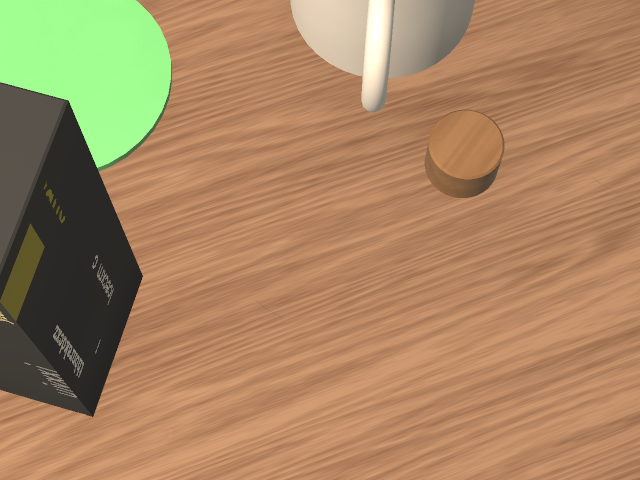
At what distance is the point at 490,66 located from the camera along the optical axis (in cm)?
57.2

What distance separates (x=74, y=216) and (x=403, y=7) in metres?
0.169

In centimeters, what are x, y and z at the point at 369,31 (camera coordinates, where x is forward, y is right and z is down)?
(48.7, 1.9, -7.8)

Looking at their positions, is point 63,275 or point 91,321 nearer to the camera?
point 63,275

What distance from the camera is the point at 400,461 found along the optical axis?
513mm

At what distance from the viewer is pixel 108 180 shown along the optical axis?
1.817 ft

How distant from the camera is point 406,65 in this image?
560 millimetres

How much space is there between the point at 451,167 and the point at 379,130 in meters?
0.045

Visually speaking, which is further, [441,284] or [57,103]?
[441,284]

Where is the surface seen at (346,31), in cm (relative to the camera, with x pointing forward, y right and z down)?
(53.7, 1.1, -8.6)

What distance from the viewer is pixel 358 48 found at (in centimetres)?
54.7

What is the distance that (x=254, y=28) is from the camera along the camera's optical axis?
22.76 inches

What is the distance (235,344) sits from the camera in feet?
1.737

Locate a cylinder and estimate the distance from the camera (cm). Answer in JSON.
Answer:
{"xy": [464, 153], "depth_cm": 53.3}

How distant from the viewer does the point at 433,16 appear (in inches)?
20.73

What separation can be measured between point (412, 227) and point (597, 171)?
84 mm

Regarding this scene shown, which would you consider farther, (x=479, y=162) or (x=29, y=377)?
(x=479, y=162)

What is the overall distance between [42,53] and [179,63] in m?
0.060
